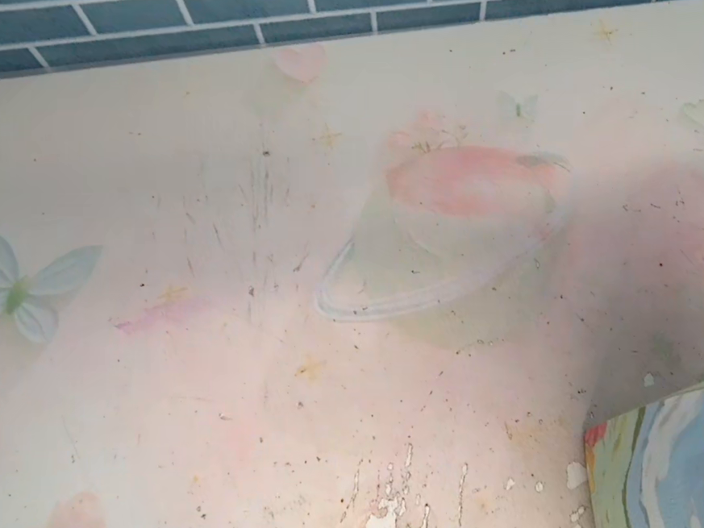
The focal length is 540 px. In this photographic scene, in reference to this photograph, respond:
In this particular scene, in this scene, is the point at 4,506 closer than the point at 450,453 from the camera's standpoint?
No

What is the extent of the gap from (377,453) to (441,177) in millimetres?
243

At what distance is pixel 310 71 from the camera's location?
0.586m

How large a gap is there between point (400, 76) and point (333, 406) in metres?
0.321

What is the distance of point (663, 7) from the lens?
1.863ft

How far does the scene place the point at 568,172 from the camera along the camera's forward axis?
1.646ft

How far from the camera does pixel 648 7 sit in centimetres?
57.0

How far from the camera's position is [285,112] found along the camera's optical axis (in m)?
0.570

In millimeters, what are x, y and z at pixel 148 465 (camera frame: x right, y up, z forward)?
(-145, -143, 457)

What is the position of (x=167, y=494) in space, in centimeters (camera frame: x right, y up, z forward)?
(-12.9, -16.1, 44.6)

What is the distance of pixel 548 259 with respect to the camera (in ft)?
1.539

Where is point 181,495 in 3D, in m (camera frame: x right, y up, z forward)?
(-0.119, -0.162, 0.444)

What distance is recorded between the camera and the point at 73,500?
45.7 cm

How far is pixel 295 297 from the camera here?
492 millimetres

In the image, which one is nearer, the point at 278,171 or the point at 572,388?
the point at 572,388

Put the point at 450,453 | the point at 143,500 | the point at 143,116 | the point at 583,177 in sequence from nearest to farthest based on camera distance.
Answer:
1. the point at 450,453
2. the point at 143,500
3. the point at 583,177
4. the point at 143,116

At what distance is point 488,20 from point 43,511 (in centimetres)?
59.6

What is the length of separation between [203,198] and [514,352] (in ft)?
1.024

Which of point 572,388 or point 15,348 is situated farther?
point 15,348

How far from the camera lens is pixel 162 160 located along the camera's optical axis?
1.857 ft

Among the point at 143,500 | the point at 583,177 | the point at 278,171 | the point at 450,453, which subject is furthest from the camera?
the point at 278,171

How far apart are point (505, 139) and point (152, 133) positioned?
0.340m

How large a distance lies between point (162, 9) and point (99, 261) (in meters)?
0.244
